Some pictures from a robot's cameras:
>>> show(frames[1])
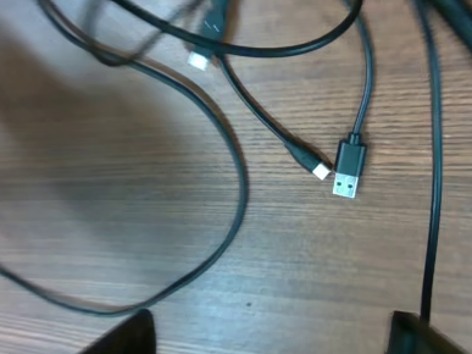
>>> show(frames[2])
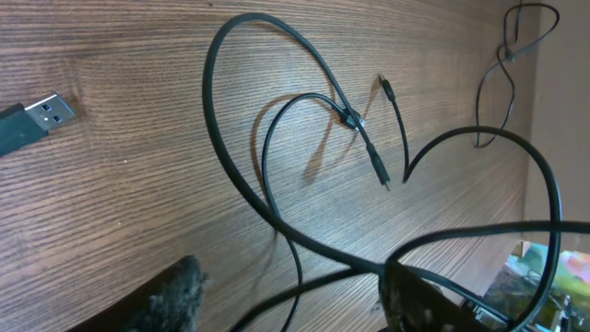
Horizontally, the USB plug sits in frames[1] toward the right.
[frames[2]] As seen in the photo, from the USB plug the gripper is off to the right.
